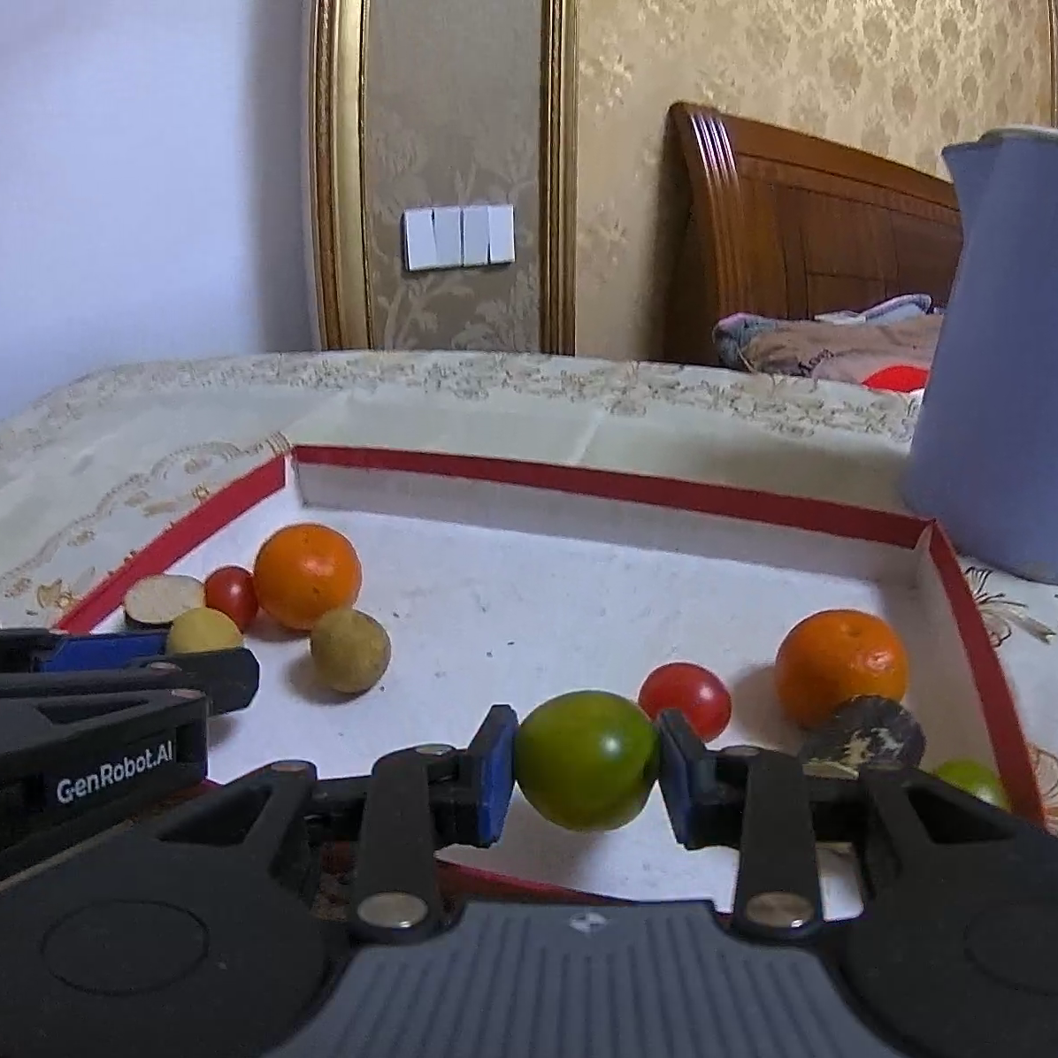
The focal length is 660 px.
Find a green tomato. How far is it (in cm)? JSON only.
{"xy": [586, 748], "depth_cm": 12.5}
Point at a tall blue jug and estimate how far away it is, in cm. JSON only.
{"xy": [1038, 437], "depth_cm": 27.0}
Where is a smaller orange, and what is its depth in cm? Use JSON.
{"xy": [837, 656], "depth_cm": 19.2}
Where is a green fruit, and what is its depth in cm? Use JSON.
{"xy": [198, 628], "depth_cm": 17.9}
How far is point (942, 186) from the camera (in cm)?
139.4
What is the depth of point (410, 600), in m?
0.27
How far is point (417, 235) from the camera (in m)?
0.85
